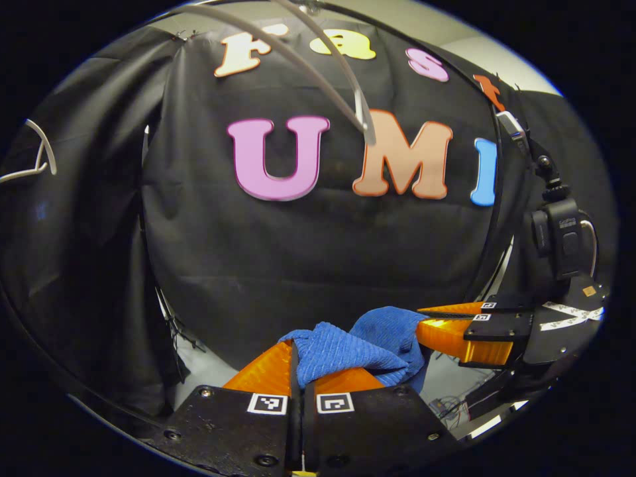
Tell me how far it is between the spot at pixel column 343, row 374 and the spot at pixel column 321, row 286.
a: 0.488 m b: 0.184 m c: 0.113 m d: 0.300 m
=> a
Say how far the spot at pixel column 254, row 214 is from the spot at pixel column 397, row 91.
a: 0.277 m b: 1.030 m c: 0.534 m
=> c
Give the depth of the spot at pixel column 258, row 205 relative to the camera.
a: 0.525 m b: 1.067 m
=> a
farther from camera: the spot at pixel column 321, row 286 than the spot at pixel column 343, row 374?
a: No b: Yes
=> b
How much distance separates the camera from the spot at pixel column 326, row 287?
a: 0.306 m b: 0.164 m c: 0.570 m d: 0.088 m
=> c
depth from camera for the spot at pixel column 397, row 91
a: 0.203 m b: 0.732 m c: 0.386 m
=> c
